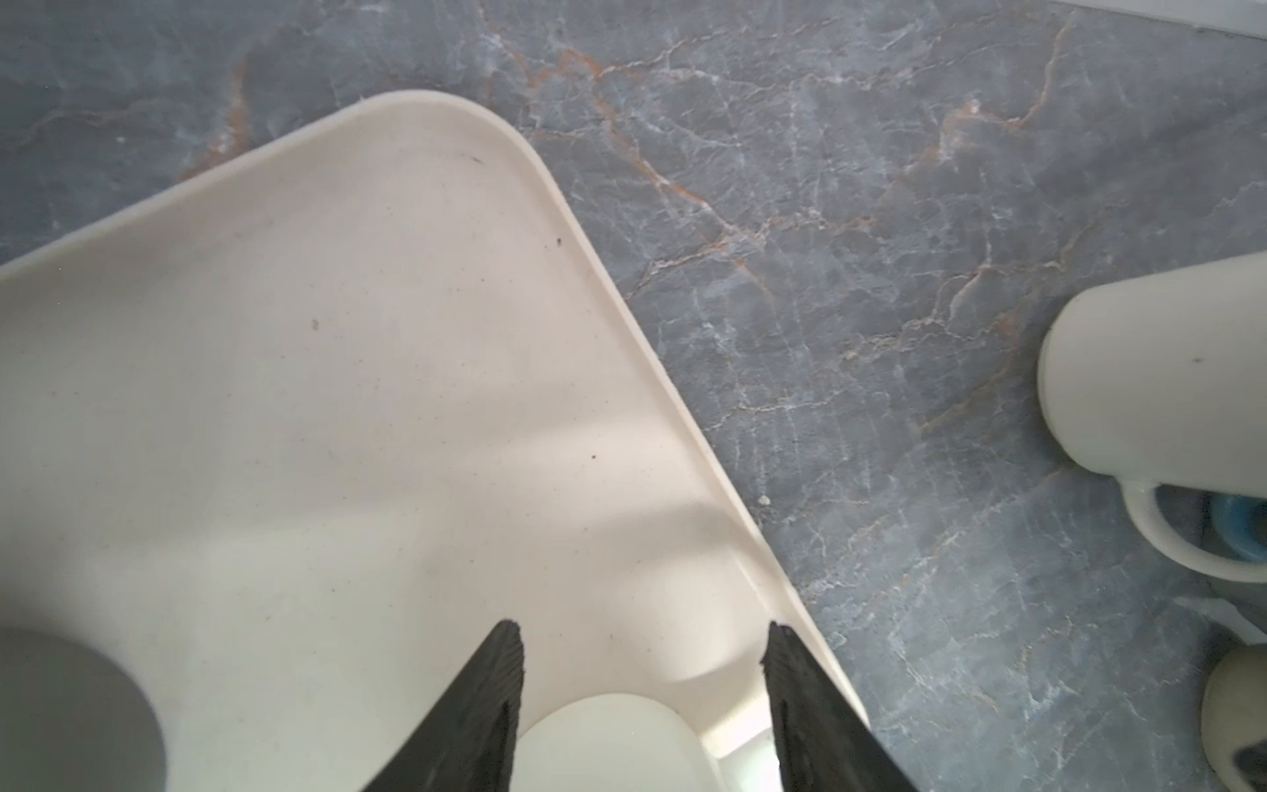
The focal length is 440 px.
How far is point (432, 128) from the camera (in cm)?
12.9
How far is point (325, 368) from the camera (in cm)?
12.5
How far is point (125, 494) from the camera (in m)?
0.113
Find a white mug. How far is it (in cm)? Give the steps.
Location: (1155, 348)
Edge pixels: (1152, 275), (1152, 544)
Span in the image = 544 - 275 = 269 px
Real span ~ 10.8 cm
Depth = focal length * real span / span in the image = 440 * 10.8 / 269 = 17.7 cm
